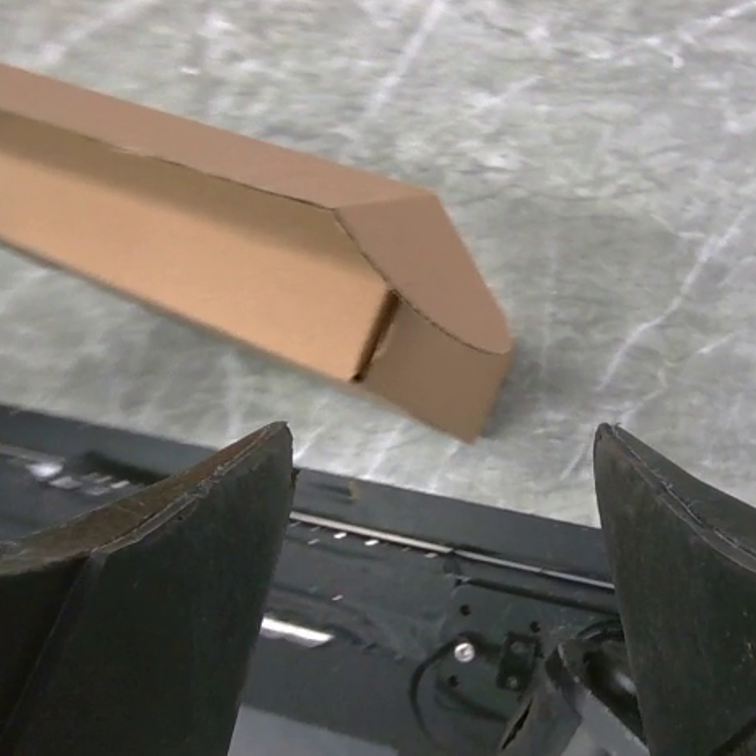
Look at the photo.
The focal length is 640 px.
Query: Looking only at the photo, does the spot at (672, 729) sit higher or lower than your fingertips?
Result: lower
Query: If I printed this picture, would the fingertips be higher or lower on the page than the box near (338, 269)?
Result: lower
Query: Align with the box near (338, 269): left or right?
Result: left
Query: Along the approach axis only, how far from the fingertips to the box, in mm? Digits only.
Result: 63
